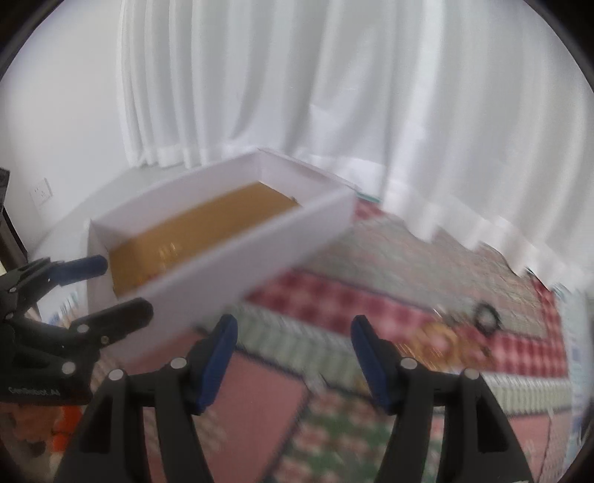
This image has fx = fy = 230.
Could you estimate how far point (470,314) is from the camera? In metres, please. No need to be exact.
0.30m
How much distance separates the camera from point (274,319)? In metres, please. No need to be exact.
0.31m
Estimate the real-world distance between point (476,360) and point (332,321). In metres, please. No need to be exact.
0.25m
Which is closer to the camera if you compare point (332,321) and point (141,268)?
point (332,321)
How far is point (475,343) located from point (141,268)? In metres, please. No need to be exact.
0.60m
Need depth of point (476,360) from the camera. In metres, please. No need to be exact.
0.24m
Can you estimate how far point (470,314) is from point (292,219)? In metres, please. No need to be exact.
0.35m
